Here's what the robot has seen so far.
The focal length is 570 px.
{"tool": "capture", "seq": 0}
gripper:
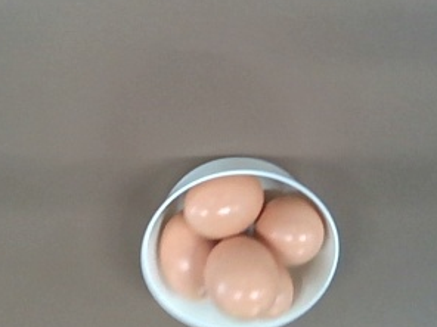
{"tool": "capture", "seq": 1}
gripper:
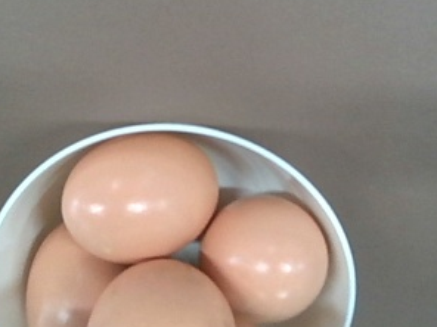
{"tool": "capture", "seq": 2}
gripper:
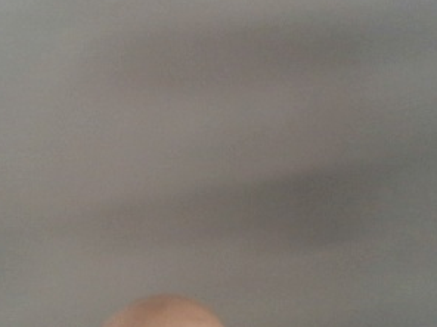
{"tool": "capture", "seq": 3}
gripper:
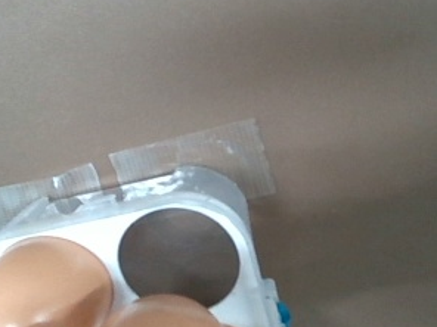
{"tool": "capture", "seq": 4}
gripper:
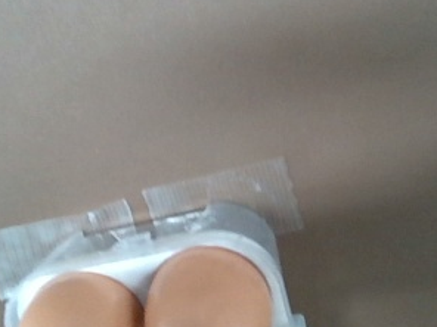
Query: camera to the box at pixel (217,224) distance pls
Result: Approximately 208 mm
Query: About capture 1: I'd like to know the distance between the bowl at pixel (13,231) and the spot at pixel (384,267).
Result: Approximately 141 mm
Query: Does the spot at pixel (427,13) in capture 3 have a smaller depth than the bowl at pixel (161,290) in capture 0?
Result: Yep
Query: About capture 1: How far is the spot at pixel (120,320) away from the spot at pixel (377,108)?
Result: Approximately 117 mm
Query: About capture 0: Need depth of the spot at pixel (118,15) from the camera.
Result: Approximately 326 mm
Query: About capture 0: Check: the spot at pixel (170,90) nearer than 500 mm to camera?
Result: Yep
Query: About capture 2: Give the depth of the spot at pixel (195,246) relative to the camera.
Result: Approximately 319 mm
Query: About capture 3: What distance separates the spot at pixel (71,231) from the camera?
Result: Approximately 194 mm
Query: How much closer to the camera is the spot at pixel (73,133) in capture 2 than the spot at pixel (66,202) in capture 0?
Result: 88 mm
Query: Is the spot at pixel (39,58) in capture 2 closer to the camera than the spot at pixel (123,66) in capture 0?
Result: Yep
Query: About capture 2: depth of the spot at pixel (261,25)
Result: Approximately 284 mm
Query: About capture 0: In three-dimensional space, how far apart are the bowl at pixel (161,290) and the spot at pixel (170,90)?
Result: Approximately 125 mm
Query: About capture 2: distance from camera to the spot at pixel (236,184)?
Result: Approximately 310 mm
